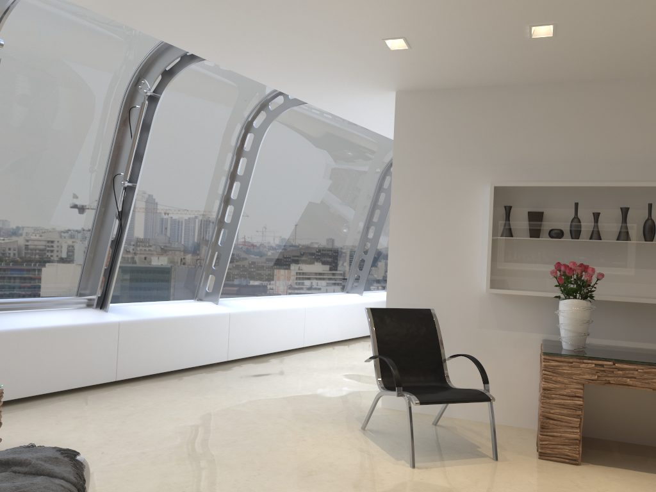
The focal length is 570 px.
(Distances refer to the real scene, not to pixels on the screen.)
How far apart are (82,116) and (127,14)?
1634mm

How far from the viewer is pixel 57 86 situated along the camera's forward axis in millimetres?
4860

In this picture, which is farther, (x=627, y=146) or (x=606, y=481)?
(x=627, y=146)

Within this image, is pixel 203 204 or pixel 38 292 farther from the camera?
pixel 203 204

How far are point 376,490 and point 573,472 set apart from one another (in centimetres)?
142

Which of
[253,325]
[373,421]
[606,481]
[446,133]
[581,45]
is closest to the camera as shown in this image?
[606,481]

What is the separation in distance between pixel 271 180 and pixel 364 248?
288 cm

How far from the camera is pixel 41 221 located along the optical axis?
202 inches

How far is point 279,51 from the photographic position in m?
4.35

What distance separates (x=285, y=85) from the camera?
205 inches

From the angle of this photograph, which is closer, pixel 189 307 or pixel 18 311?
pixel 18 311

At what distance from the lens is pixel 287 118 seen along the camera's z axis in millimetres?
7104

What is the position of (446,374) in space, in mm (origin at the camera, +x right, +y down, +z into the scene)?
(940, 1022, 4519)

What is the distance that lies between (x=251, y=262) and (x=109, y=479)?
450 cm

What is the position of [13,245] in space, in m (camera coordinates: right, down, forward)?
(-2.76, 0.00, 4.98)

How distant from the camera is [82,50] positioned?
15.8 feet

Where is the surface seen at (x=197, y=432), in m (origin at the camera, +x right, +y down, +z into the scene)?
(-0.97, 1.39, 4.23)

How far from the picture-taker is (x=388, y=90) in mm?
5218

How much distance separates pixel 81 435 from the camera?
4.04 meters

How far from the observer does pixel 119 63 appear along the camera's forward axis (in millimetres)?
5123

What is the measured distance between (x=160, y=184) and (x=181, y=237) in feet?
2.40

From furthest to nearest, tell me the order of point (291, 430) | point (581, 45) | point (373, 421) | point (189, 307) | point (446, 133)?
point (189, 307), point (446, 133), point (373, 421), point (291, 430), point (581, 45)

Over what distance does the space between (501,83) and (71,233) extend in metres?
4.16
